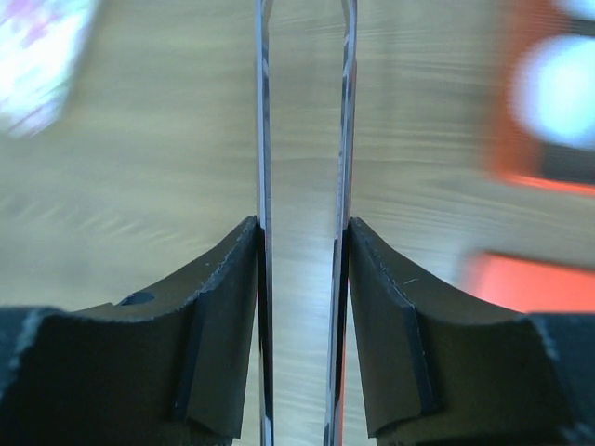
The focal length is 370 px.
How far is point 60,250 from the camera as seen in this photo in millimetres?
371

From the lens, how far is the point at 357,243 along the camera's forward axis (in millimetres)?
126

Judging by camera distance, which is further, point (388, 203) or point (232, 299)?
point (388, 203)

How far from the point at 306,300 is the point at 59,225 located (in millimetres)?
265

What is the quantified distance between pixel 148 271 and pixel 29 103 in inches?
8.43

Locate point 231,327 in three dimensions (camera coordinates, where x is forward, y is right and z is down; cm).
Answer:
(9.2, -1.8, 2.6)

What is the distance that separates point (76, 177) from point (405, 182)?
0.322m

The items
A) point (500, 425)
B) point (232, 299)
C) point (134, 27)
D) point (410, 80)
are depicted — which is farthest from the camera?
point (134, 27)

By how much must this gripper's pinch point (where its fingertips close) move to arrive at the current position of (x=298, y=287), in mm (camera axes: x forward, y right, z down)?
(179, -2, 39)

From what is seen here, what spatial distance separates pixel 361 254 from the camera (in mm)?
117

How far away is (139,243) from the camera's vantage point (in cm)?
35.5

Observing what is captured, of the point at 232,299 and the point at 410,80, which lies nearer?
the point at 232,299

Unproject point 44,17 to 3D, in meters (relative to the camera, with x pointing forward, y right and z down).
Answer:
(0.362, -0.259, -0.210)

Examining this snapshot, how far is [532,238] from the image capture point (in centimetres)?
29.3

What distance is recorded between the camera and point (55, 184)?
0.370m

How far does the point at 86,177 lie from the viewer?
1.191 ft

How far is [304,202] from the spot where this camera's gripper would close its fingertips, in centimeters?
17.9

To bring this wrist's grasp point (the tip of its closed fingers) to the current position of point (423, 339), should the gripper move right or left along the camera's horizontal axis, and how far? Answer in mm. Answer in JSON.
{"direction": "right", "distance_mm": 19}

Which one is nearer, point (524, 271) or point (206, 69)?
point (524, 271)

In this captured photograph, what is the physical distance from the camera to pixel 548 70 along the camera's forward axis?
26.7cm

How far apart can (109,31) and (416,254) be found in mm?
361

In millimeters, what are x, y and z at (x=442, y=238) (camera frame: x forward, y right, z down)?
(305, 118, 11)

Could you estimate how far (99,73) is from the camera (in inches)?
14.02

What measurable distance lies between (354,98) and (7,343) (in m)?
0.314

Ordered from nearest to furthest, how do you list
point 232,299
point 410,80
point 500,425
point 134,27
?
point 500,425 < point 232,299 < point 410,80 < point 134,27

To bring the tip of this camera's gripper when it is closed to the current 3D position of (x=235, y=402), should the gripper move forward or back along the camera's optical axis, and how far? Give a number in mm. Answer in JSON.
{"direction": "back", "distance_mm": 50}

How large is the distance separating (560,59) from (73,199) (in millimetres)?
443
